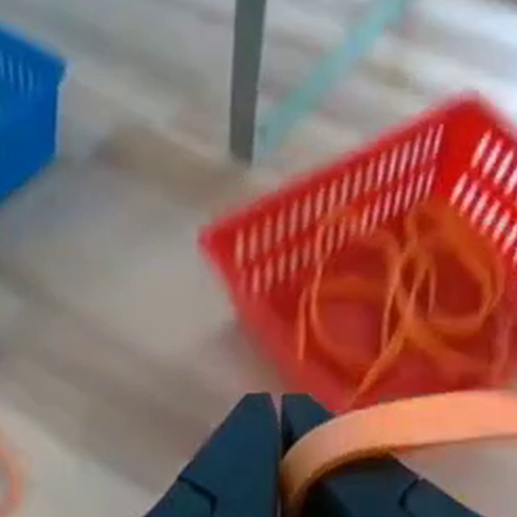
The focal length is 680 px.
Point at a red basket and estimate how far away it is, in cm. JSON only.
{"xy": [442, 267], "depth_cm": 31.9}
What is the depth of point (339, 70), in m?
0.400
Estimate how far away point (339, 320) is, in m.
0.309
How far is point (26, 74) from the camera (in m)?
0.338
